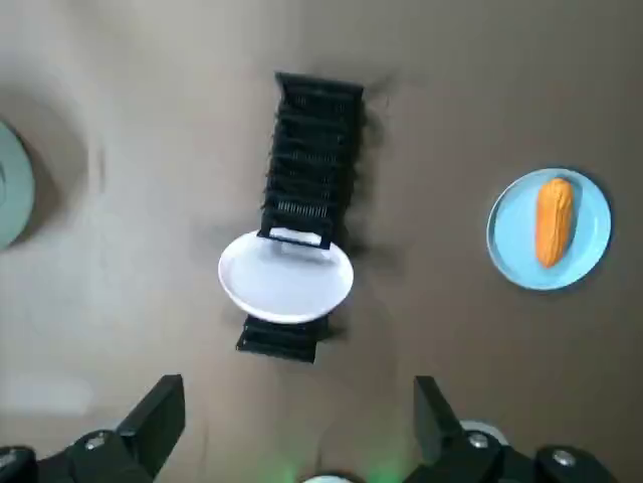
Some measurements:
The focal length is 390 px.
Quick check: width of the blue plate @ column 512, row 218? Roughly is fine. 18 cm
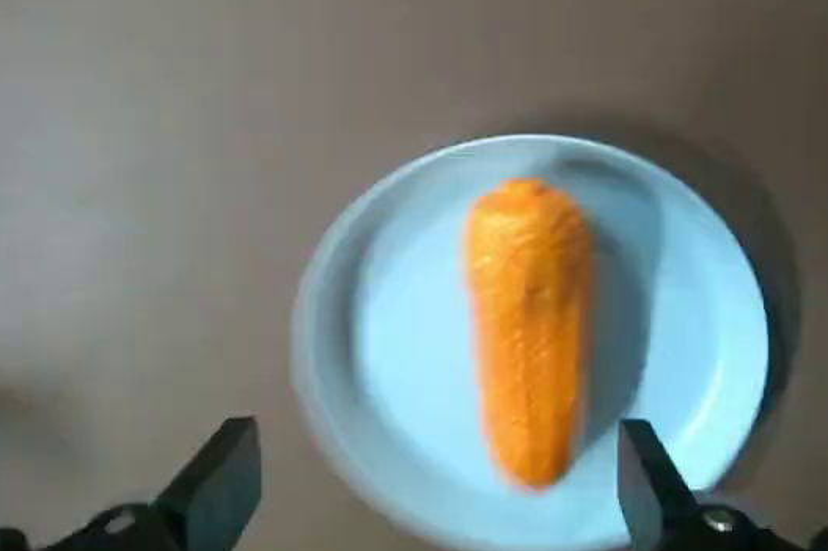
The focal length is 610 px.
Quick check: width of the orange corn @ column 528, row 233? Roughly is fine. 4 cm
